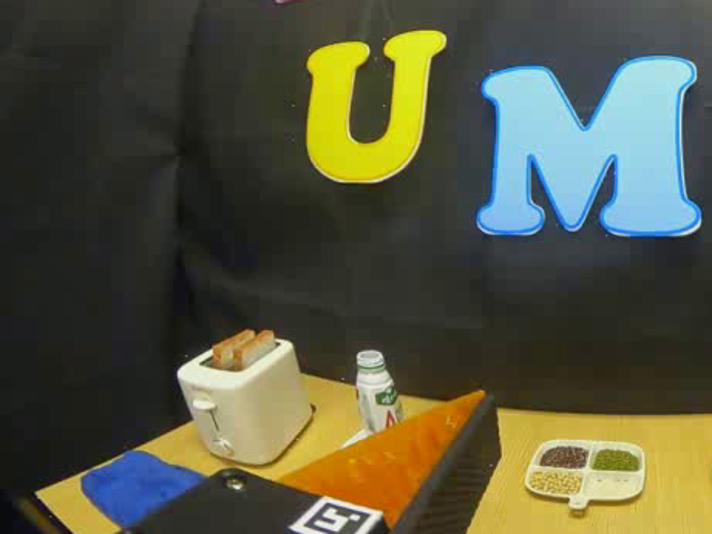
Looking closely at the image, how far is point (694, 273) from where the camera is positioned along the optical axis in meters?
0.619

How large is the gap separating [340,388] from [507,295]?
1.465ft

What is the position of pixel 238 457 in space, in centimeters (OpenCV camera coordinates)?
(-21.8, 32.3, 72.2)

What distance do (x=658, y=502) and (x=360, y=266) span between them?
65.6cm

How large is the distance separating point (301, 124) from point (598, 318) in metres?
0.688

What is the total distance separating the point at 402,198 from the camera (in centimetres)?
87.2

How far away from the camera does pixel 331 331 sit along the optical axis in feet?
3.336

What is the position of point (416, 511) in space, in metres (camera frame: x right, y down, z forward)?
(0.005, 0.057, 0.094)

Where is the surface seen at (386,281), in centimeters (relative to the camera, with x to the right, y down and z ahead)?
(5.5, 2.9, 91.7)

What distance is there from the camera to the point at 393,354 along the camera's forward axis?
94.7 centimetres

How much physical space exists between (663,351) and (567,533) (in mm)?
379

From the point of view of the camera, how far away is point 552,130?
0.705 metres

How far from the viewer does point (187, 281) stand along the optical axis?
1.250 meters

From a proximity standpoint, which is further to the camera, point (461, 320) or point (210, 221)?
point (210, 221)

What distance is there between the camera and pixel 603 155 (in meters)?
0.666

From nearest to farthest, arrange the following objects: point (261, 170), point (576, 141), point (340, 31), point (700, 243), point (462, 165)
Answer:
point (700, 243) < point (576, 141) < point (462, 165) < point (340, 31) < point (261, 170)

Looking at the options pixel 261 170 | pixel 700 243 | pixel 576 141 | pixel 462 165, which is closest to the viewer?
pixel 700 243

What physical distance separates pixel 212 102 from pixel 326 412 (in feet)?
2.587

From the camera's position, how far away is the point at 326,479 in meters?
0.111

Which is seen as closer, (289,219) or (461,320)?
(461,320)

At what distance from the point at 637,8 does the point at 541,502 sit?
849 mm

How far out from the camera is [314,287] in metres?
1.015

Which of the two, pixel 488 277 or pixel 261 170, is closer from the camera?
pixel 488 277
